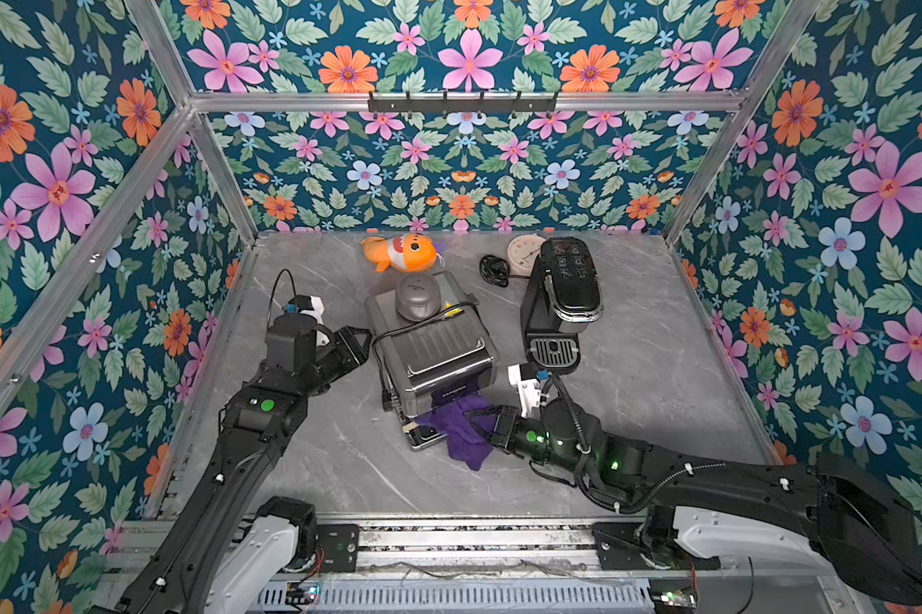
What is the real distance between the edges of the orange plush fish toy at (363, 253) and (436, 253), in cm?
19.7
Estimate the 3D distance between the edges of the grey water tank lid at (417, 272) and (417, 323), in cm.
8.3
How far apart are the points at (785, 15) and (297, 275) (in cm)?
117.7
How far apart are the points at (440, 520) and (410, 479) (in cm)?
8.8
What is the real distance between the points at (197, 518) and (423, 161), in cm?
85.9
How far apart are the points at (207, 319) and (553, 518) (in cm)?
88.0
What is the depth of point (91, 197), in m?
0.72
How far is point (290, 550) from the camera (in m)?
0.62
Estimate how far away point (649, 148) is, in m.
1.06
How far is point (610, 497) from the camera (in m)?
0.59
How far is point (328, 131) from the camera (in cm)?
102.1
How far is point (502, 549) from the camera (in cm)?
76.2
